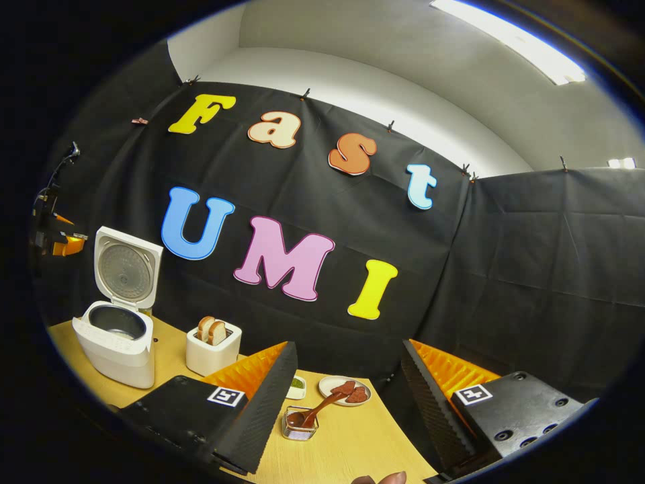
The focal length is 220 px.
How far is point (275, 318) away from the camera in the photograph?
0.83 meters

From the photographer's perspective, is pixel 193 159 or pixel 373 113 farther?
pixel 373 113

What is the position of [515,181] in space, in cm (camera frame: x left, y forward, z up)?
(-102.7, 75.2, 39.3)

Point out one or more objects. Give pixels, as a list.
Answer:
- cooker (116, 343)
- holder (300, 424)
- spoon (328, 402)

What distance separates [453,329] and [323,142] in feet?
3.83

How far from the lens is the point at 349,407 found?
50.2cm

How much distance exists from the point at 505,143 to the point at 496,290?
193.4cm

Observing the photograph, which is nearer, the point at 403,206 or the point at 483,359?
the point at 483,359

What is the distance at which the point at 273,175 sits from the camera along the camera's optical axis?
2.879 feet

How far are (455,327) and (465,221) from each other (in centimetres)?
65.3

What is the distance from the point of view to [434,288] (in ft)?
3.12

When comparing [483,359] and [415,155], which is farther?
[415,155]

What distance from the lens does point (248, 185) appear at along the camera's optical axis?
0.86m

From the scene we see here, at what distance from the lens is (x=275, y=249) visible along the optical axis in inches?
33.59

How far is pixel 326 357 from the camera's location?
84.2 cm

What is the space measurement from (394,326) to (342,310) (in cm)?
27.8

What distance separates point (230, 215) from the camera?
840 mm

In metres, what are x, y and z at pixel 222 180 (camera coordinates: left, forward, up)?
(0.451, 0.837, 0.305)
